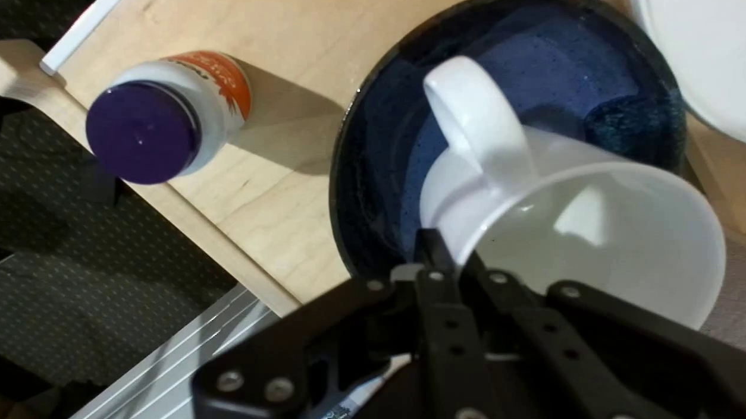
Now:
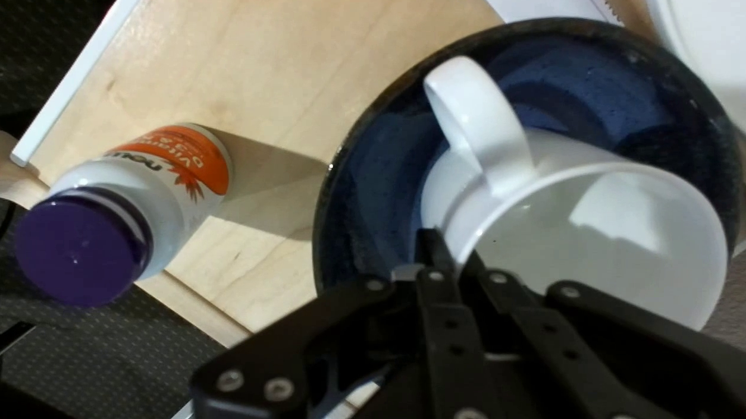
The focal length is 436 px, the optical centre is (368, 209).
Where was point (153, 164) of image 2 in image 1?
[202, 73]
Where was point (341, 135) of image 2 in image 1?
[357, 80]
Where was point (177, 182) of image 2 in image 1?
[220, 93]
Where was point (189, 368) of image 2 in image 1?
[149, 324]
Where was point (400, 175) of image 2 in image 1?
[404, 119]
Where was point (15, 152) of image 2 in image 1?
[45, 60]
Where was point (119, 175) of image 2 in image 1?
[176, 76]
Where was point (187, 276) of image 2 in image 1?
[196, 198]
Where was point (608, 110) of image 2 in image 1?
[586, 81]
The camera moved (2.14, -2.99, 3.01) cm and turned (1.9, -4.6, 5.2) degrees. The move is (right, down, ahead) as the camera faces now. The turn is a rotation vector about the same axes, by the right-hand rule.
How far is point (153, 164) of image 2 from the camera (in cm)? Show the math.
Match in image 1: (202, 73)
Lens distortion: small
With the camera's turn undone = (202, 73) rotated by (-1.9, 4.6, -5.2) degrees = (232, 106)
Parallax in x = 232 − 153 = 79 px
Pixels from centre = 232 − 368 = -136 px
Depth = (focal length × move right − pixels from centre × move ahead) ÷ parallax = (436 × 2.14 − (-136) × 3.01) ÷ 79 = (933.04 − (-409.36)) ÷ 79 = 1342.4 ÷ 79 = 17.0 cm
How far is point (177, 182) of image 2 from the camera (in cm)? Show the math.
Match in image 1: (220, 93)
Lens distortion: small
With the camera's turn undone = (220, 93) rotated by (-1.9, 4.6, -5.2) degrees = (250, 123)
Parallax in x = 250 − 177 = 73 px
Pixels from centre = 250 − 368 = -118 px
Depth = (focal length × move right − pixels from centre × move ahead) ÷ parallax = (436 × 2.14 − (-118) × 3.01) ÷ 73 = (933.04 − (-355.18)) ÷ 73 = 1288.22 ÷ 73 = 17.6 cm
